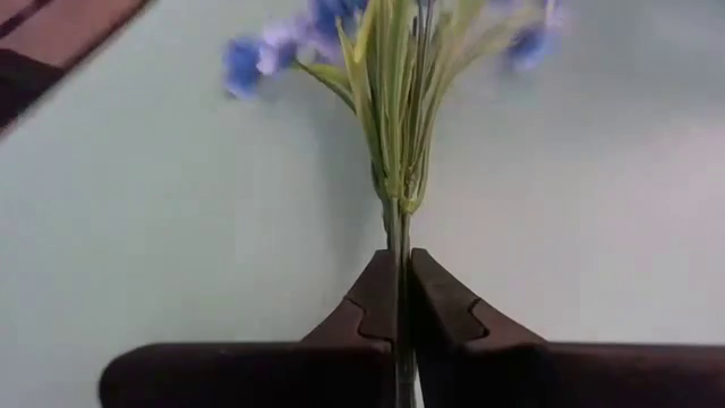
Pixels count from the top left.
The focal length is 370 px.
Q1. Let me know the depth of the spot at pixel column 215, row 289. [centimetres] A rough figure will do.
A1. 15

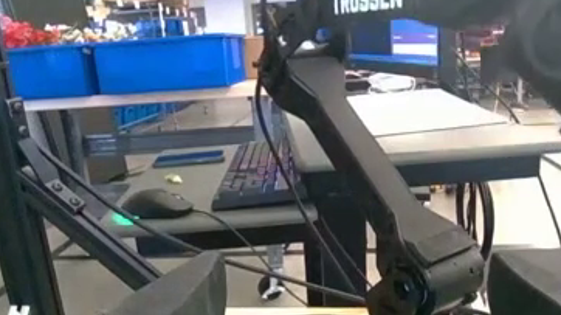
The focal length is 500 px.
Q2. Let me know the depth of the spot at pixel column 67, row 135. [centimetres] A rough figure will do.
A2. 276

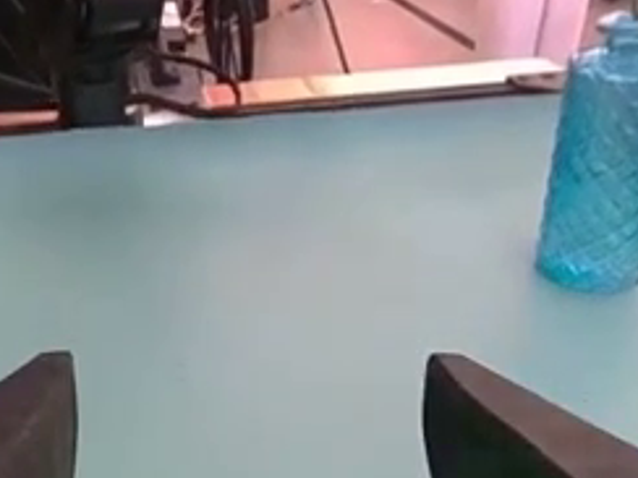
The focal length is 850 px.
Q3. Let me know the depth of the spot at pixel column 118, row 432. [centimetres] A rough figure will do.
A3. 35

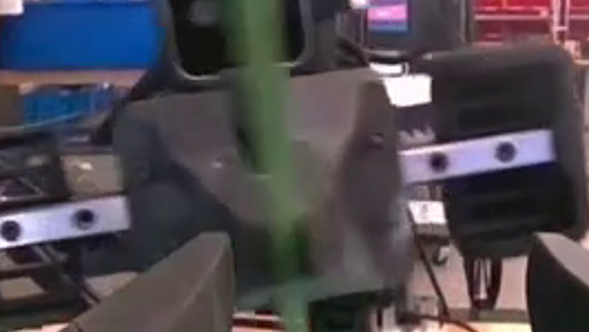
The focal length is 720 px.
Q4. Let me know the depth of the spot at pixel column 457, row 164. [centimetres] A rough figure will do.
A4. 20

